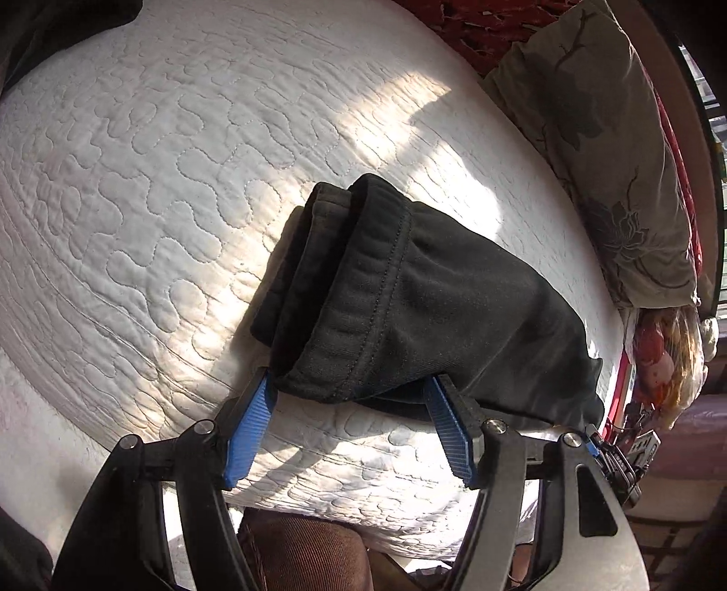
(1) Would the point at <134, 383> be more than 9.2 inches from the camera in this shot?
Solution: no
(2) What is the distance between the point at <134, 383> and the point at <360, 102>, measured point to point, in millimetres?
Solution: around 237 millimetres
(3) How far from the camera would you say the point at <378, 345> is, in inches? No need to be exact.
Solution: around 4 inches
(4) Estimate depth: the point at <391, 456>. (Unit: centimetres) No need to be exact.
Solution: around 16 centimetres
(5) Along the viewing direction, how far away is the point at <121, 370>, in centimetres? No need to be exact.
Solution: around 11 centimetres
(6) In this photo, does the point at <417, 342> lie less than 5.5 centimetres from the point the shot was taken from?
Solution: no
